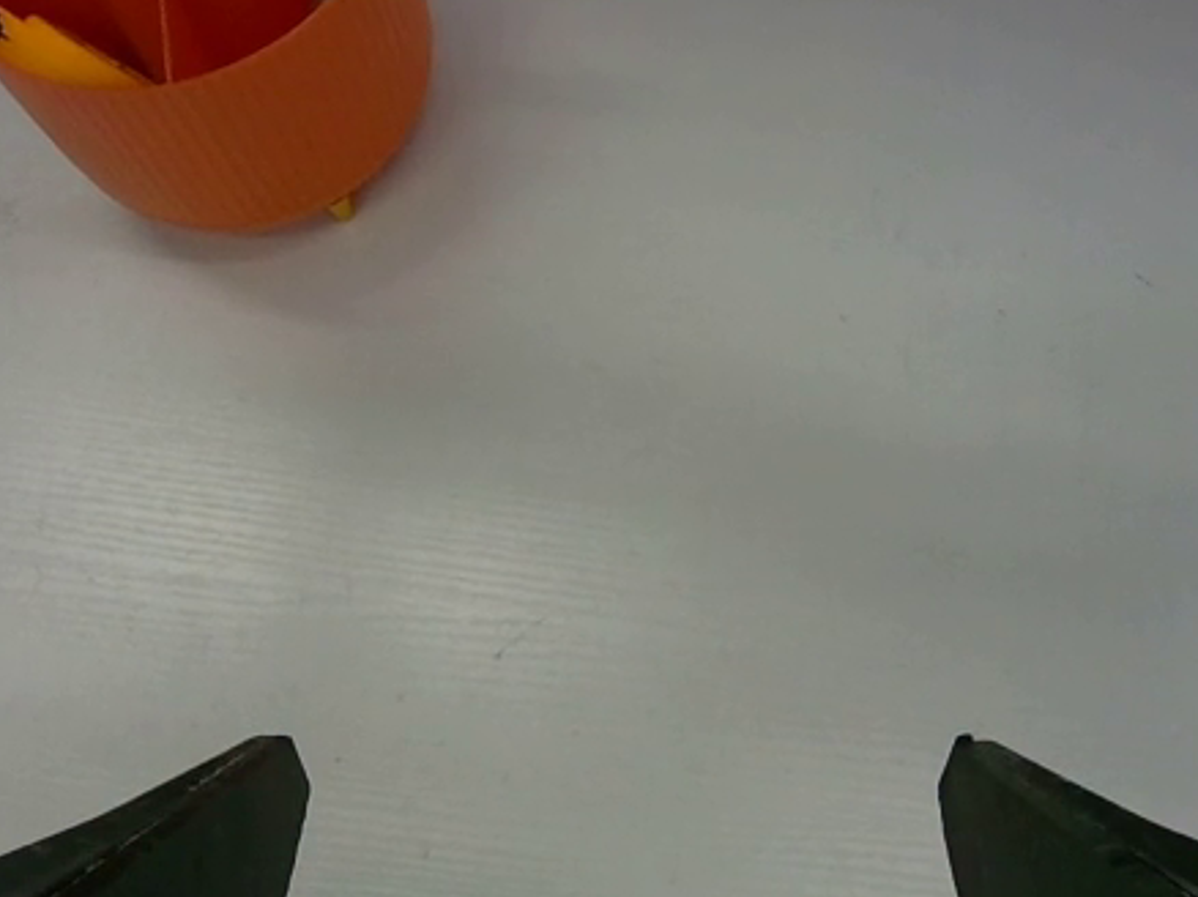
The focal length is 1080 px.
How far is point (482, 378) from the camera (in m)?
0.39
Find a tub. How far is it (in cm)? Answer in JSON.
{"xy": [228, 110], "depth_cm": 33.0}
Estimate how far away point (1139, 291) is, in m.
0.38
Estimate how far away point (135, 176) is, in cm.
35.7
